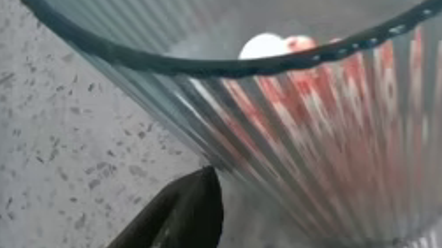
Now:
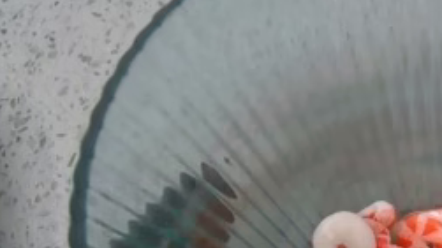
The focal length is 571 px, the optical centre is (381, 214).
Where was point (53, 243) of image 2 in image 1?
[10, 69]
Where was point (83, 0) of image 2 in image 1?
out of view
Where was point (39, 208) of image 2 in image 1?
out of view
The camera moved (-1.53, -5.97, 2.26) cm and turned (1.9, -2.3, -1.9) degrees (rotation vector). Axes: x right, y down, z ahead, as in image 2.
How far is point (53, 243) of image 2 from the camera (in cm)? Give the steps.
In image 1: (10, 69)
Lens distortion: too large to triangulate
Depth by eye: about 19.0 cm
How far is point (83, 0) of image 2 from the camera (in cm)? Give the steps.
In image 1: out of view, so can't triangulate
Depth by eye: about 22.1 cm
